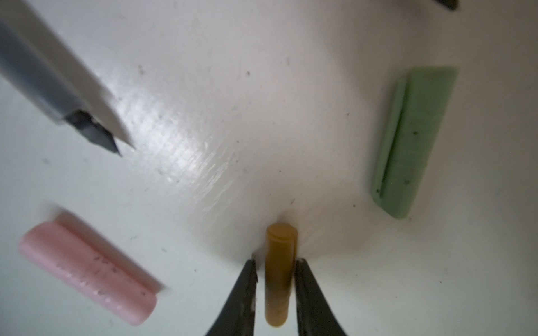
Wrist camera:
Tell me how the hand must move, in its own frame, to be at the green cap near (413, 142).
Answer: right by 52 millimeters; up by 62 millimeters; forward by 4 millimeters
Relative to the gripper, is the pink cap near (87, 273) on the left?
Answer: yes
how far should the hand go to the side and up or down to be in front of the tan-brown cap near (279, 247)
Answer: right by 3 millimeters; up by 21 millimeters
